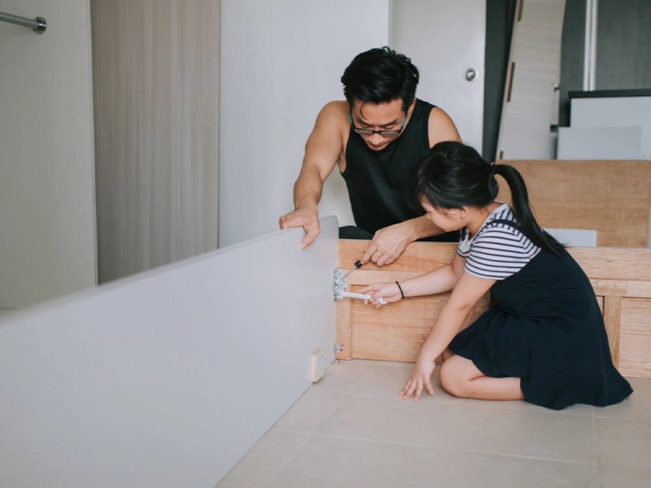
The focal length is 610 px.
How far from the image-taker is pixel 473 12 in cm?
309

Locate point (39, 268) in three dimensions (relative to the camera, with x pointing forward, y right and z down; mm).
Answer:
(2520, -1187, 101)

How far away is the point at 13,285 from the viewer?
2.56 m

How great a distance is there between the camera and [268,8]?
98.0 inches

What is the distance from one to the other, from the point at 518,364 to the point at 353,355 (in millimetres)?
507

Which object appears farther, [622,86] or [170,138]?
[622,86]

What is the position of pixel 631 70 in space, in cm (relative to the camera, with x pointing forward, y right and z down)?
(430, 216, -123)

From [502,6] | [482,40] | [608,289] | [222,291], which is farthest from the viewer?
[502,6]

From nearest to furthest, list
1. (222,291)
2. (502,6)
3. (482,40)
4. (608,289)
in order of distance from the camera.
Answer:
(222,291) → (608,289) → (482,40) → (502,6)

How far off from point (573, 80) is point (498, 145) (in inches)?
39.8

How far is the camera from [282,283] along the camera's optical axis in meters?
1.32

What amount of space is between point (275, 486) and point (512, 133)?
3.25 m

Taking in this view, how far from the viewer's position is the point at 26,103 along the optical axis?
246cm

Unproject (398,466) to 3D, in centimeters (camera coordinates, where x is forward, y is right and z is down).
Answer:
(113, 14, 41)

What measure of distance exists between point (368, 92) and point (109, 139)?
1434 mm

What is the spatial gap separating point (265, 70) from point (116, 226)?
0.92 m

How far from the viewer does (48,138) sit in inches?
96.6

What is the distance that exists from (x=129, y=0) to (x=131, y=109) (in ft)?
1.46

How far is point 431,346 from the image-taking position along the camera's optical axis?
4.86ft

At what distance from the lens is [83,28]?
2354 mm

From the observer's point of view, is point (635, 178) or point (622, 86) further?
point (622, 86)

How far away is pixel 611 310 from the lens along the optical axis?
162 cm

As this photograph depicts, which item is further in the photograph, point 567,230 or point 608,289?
point 567,230
